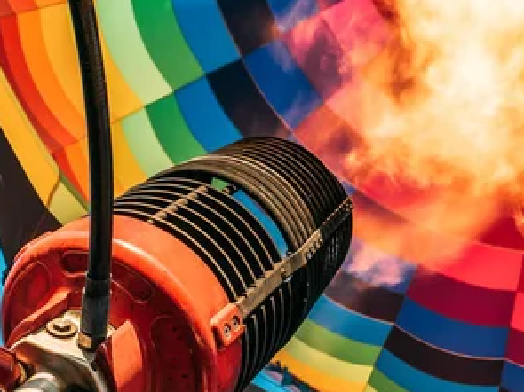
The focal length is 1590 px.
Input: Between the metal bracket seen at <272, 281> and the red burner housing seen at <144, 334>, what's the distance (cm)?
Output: 21.4 centimeters
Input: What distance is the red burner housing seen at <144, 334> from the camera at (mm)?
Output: 1737 millimeters
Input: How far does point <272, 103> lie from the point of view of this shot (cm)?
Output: 277.3 centimeters
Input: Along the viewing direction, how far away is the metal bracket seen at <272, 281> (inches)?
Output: 73.9 inches
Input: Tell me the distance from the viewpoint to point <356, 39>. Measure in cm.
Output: 270.1 centimeters
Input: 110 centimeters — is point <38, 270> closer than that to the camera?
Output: nope
